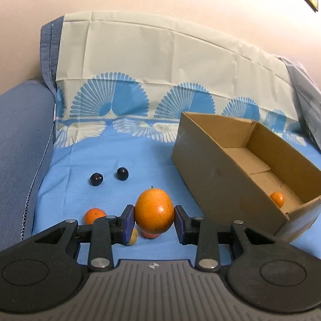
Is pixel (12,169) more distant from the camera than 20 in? no
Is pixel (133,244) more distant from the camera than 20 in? no
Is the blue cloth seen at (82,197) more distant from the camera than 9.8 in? yes
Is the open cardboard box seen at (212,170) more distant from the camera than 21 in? no
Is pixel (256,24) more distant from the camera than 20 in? yes
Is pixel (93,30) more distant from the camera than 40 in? no
